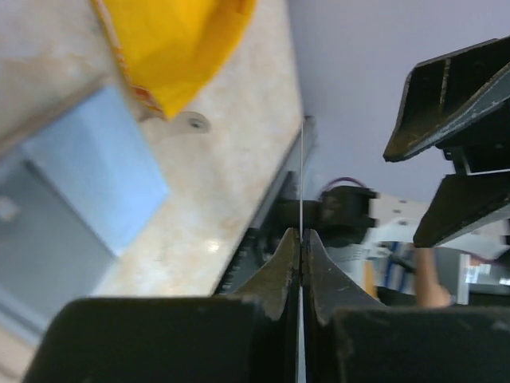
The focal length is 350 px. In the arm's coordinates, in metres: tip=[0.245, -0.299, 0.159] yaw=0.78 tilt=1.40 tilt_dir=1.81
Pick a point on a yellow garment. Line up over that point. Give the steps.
Yellow garment: at (174, 37)
Going straight down, the gripper lands at: (65, 236)
Offset right in the image ≈ 0.080 m
Offset up in the image ≈ 0.167 m
Image right, in the arm's axes = (cos(yaw), sin(yaw)) = (cos(0.78), sin(0.78)) = (0.711, 0.703)
Image up, in the arm's axes = (-sin(yaw), cos(yaw)) = (-0.703, 0.711)
Move = offset right × image right + offset up × image up = 0.080 × (0.711, 0.703) + 0.167 × (-0.703, 0.711) = (-0.061, 0.175) m
New position = tip + move = (0.245, -0.299) + (-0.061, 0.175) = (0.184, -0.124) m
Length of the move = √((-0.061)² + 0.175²) = 0.185 m
Already lined up (within 0.02 m)? 0.185 ≥ 0.02, so no
